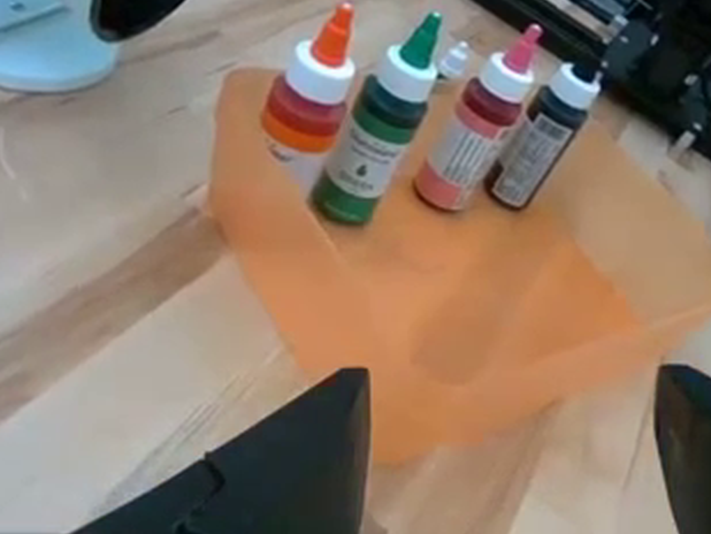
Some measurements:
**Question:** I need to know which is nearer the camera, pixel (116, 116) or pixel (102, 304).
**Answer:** pixel (102, 304)

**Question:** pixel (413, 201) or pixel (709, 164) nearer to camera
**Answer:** pixel (413, 201)

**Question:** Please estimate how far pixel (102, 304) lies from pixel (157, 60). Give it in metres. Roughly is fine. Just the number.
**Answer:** 0.19

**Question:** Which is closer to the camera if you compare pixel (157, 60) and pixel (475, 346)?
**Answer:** pixel (475, 346)

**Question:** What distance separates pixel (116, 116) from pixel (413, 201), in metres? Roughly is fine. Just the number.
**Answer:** 0.17

